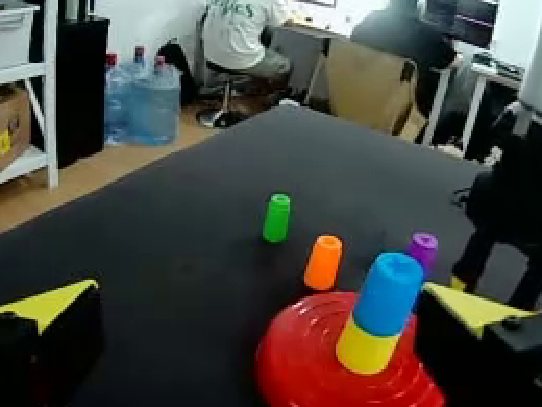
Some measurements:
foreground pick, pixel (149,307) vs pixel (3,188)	pixel (149,307)
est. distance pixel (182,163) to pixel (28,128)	1.283 meters
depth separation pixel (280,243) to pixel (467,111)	2.044 meters
